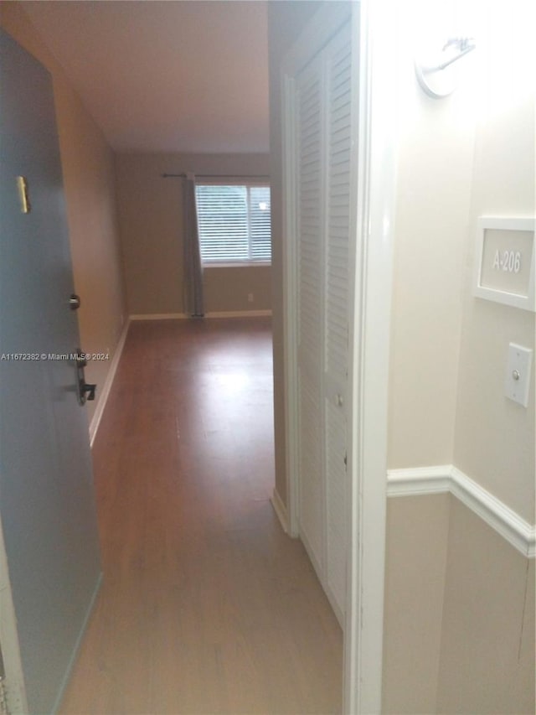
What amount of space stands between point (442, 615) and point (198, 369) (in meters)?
4.18

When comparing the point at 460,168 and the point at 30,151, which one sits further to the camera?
the point at 30,151

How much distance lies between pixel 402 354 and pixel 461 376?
0.49ft

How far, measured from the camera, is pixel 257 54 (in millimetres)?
3004

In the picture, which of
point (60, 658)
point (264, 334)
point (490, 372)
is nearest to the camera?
point (490, 372)

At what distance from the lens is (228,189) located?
7.62 m

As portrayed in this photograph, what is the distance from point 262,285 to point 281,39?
597 cm

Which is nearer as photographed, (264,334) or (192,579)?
(192,579)

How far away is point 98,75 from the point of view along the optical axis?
3396 millimetres

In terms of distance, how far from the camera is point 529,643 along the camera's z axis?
3.45 feet

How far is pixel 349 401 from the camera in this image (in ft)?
4.03

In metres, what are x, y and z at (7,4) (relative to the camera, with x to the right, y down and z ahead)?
(-1.06, -1.43, 2.14)

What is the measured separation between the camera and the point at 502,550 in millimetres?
1106

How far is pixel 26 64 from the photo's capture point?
1475 millimetres

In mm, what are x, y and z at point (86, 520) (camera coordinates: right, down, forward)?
(-673, 603, 1954)

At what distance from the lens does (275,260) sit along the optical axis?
7.74ft

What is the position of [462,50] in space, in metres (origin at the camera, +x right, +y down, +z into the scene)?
(0.36, -0.57, 0.98)

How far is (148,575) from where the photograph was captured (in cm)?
221

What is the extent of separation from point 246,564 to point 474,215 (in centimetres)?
174

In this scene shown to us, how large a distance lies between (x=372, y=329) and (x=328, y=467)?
85 cm

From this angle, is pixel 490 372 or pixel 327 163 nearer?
pixel 490 372

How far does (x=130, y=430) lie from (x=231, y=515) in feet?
4.63

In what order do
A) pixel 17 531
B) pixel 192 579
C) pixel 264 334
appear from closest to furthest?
pixel 17 531, pixel 192 579, pixel 264 334
